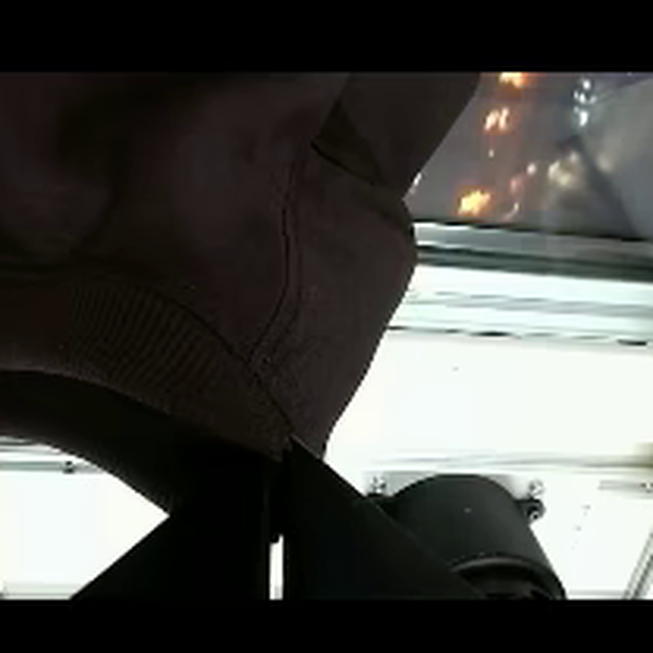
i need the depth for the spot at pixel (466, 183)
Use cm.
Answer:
38.0 cm
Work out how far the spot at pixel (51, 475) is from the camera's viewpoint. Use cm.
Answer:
42.7 cm
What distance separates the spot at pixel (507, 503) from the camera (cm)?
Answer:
45.0 cm
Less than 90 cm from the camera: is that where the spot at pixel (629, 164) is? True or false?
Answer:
True
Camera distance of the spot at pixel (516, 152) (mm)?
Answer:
377 mm
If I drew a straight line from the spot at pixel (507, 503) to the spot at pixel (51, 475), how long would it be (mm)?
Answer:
282 mm
